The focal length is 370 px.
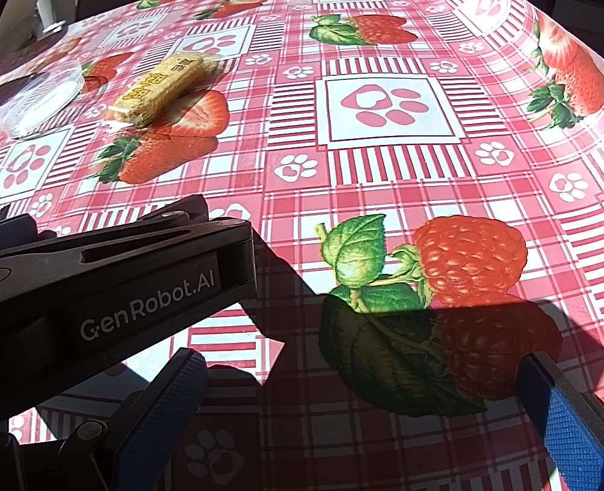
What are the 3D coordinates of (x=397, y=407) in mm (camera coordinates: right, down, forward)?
(23, 41, 83)

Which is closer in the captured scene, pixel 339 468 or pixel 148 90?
pixel 339 468

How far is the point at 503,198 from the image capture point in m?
0.116

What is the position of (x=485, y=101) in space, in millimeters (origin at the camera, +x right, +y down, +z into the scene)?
(85, -70, 150)

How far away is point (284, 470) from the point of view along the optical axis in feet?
0.255

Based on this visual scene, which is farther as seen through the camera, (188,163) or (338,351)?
(188,163)

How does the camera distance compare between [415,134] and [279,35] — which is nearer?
[415,134]

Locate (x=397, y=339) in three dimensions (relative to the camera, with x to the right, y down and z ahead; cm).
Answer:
(2.5, 2.5, 9.3)

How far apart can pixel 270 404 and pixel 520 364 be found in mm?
66

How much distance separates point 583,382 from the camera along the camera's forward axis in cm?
7.6

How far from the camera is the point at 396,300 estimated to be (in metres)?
0.099

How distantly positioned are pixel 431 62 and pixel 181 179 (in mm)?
145

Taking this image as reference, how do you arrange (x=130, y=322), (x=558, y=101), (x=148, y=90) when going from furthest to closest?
1. (x=148, y=90)
2. (x=558, y=101)
3. (x=130, y=322)

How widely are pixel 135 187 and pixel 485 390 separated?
0.140 m

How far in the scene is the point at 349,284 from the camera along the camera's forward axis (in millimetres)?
104

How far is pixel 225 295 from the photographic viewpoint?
83mm

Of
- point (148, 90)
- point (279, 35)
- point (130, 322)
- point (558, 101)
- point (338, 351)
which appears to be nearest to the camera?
point (130, 322)

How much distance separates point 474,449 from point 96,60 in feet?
1.112

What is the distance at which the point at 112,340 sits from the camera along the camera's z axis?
0.059 meters

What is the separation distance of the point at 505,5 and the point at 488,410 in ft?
0.750

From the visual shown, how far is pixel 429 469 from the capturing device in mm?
73

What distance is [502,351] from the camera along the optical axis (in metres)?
0.087

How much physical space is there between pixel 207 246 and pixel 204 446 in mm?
51
